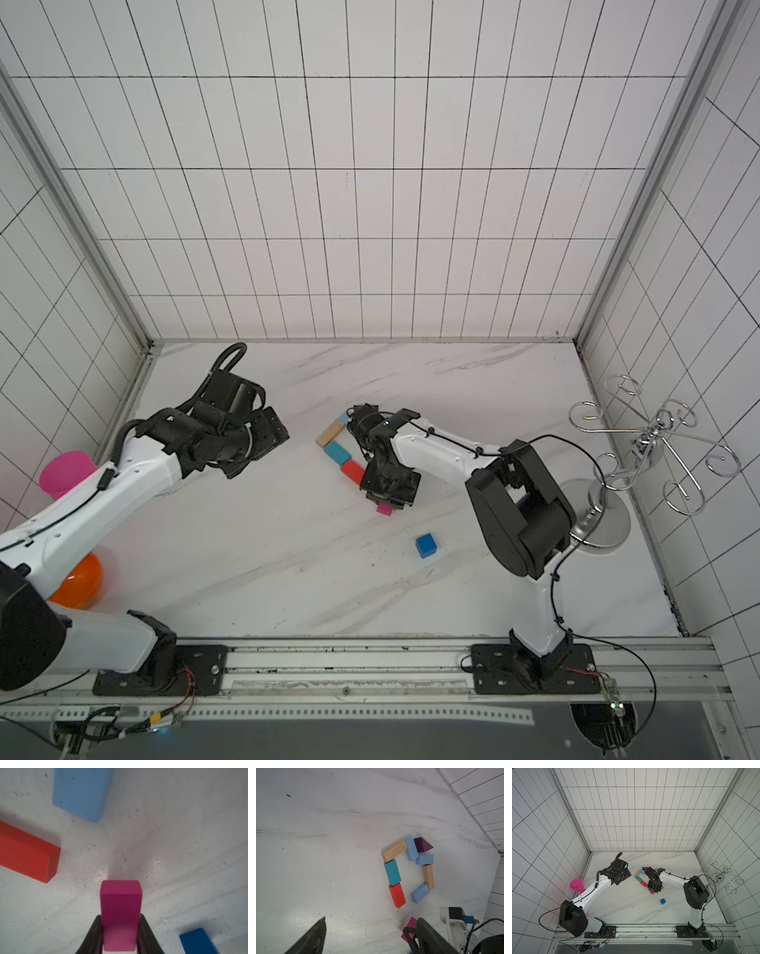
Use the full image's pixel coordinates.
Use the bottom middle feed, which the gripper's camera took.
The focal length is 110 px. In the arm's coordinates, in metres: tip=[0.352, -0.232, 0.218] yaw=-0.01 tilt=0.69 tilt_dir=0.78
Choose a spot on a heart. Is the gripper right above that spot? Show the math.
Heart: pixel (392, 872)
Going straight down, the gripper lands at: (326, 883)
Offset right in the picture ≈ 0.189 m
Offset up in the picture ≈ 0.019 m
Picture right, in the arm's axes = (cos(yaw), sin(yaw)) = (cos(-0.01), sin(-0.01)) = (1.000, -0.010)
Picture up, in the arm's axes = (-sin(yaw), cos(yaw)) = (0.010, 1.000)
Move = offset right × picture right + offset up × picture up = 0.189 × (1.000, -0.010) + 0.019 × (0.010, 1.000) = (0.189, 0.017) m
New position = tip + move = (0.352, -0.232) + (0.189, 0.017) = (0.541, -0.215) m
Length of the move = √(0.189² + 0.017²) = 0.190 m
Lined up (within 0.02 m)? 0.190 ≥ 0.02, so no
